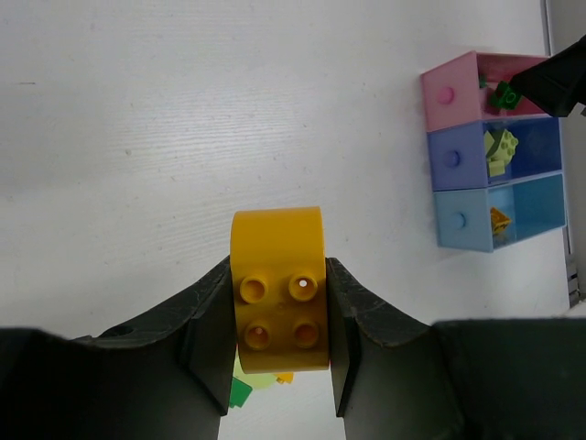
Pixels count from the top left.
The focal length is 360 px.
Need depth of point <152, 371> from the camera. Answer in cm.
5.6 centimetres

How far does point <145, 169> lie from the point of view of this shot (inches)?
12.0 inches

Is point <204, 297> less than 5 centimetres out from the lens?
no

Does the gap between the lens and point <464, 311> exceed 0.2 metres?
yes

